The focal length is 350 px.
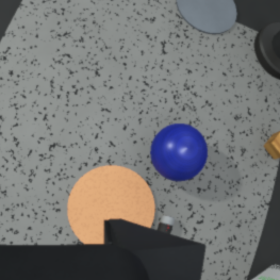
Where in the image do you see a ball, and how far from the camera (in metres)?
(179, 152), 0.365 metres

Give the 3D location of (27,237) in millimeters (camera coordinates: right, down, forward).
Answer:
(-128, 117, 378)

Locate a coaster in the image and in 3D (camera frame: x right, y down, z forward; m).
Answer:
(108, 201), at (-0.035, 0.073, 0.401)

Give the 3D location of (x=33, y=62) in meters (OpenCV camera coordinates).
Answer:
(-0.136, -0.100, 0.420)

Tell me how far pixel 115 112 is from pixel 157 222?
145mm

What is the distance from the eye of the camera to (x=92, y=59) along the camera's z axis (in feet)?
1.430

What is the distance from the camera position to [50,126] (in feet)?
1.341

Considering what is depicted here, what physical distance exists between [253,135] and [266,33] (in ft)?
0.502

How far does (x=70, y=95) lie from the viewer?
1.382ft

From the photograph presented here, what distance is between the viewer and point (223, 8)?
1.602 ft

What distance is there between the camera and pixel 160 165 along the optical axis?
37.8 cm

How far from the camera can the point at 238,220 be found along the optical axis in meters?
0.432

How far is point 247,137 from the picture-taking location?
17.97 inches

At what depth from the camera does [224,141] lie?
1.472 ft

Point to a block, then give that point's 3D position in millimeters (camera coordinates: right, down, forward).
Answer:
(278,145), at (184, 9, 435)
